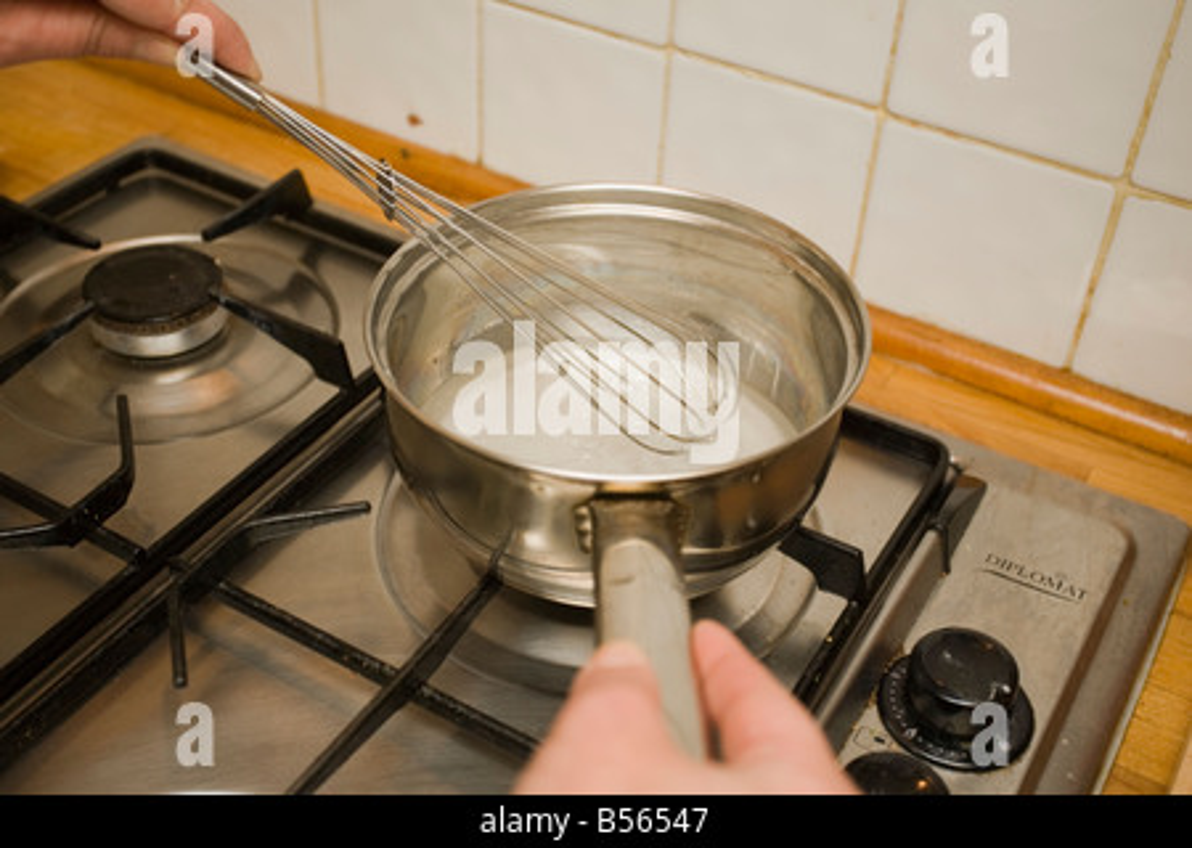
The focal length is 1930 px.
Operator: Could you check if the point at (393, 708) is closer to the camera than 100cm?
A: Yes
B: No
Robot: A: Yes
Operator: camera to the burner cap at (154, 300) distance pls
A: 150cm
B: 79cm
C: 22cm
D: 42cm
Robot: B: 79cm
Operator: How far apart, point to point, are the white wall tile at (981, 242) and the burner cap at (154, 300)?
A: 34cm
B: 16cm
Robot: A: 34cm
